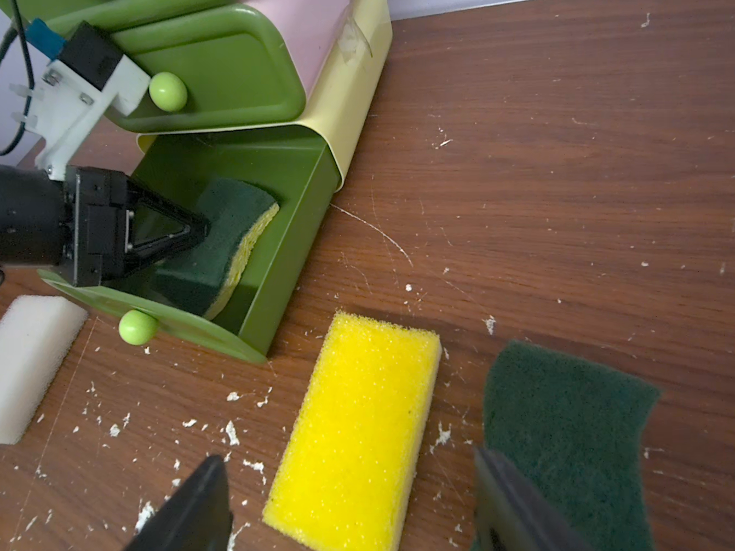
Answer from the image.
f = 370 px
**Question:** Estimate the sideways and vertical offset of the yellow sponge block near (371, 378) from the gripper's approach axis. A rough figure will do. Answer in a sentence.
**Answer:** The gripper should go 2 cm to the right and 7 cm down.

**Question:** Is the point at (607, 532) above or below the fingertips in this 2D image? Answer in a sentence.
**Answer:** The point at (607, 532) appears below the fingertips in the 2D image.

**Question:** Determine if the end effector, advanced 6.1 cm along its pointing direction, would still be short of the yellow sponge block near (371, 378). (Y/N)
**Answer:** Y

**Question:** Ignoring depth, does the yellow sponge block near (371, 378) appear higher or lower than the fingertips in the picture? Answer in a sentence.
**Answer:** In the picture, the yellow sponge block near (371, 378) appears higher than the fingertips.

